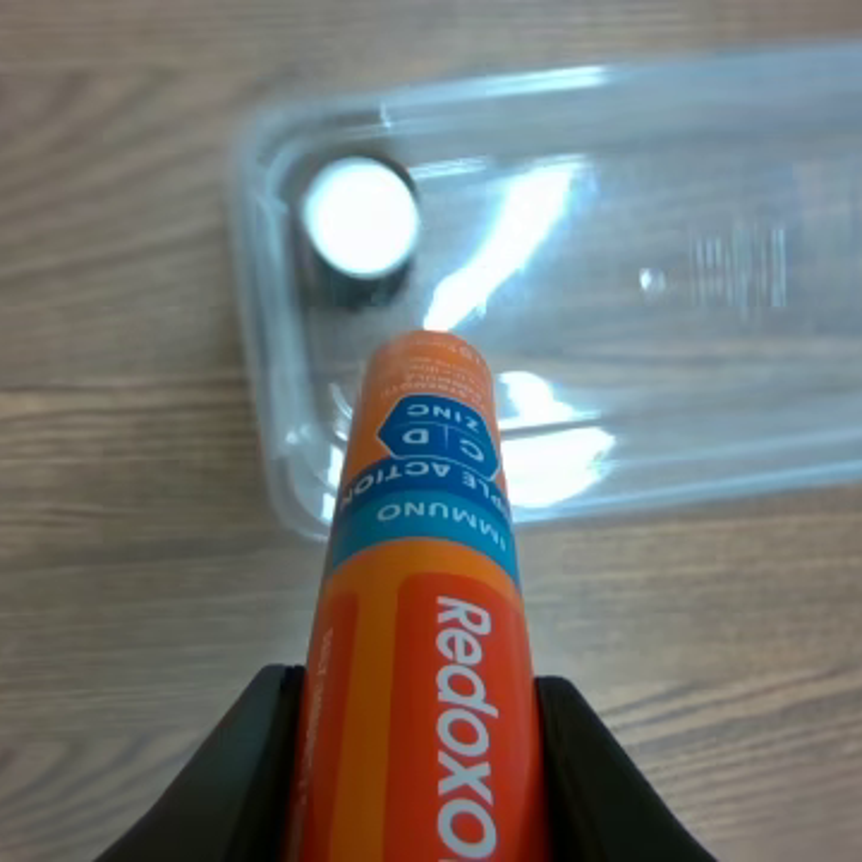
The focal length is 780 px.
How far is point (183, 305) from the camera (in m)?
0.32
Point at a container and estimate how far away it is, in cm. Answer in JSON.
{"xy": [796, 264], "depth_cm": 34.2}
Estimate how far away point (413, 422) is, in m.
0.12
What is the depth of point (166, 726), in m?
0.35
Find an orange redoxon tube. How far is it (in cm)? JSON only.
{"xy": [417, 774], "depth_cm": 6.9}
